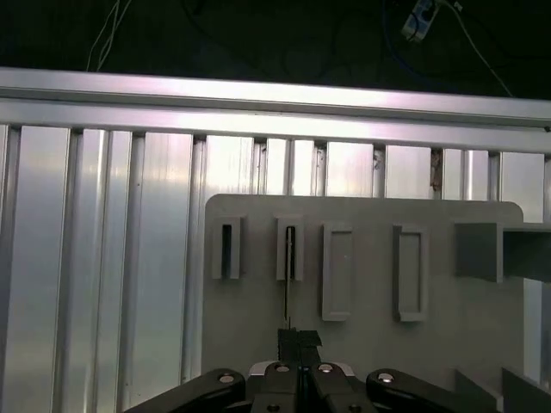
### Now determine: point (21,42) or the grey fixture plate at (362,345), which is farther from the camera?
point (21,42)

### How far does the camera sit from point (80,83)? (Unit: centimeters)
22.0 cm

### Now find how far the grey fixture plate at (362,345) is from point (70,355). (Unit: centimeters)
18.5 cm

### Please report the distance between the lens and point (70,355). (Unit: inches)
8.5 in

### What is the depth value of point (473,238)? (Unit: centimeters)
20.0 cm

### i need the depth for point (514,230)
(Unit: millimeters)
182 mm

